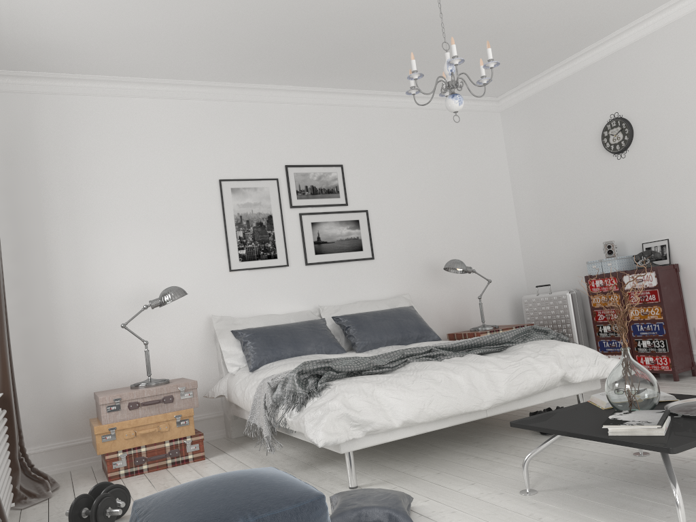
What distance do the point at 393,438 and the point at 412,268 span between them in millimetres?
3040

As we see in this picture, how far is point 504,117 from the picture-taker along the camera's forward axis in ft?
22.1

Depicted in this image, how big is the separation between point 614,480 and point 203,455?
2.70 m

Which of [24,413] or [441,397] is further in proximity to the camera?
[24,413]

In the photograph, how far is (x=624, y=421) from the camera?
7.57ft

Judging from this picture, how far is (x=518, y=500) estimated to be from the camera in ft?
8.56

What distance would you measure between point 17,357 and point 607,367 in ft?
13.4

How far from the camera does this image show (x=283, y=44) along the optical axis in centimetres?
471

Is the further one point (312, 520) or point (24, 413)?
point (24, 413)

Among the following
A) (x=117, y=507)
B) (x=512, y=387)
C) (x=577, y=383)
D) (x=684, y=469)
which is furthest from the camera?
(x=577, y=383)

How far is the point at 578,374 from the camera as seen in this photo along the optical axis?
363cm

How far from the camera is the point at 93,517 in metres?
2.86

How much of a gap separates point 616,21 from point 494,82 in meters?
1.36

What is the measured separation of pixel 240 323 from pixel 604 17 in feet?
12.9

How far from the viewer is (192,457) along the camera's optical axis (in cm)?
419

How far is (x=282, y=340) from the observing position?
4671mm

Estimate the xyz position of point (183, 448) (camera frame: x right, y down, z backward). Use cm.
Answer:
(-114, 129, -417)

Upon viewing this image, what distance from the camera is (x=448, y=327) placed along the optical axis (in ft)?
20.1

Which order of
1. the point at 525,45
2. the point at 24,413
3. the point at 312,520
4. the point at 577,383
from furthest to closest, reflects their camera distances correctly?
the point at 525,45 > the point at 24,413 > the point at 577,383 > the point at 312,520

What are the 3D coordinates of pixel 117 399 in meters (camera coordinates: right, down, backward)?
(-1.53, 0.92, -4.01)

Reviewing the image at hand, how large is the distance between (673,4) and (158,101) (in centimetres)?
429

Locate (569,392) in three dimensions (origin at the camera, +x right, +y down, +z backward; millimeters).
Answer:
(1366, 809, -3710)
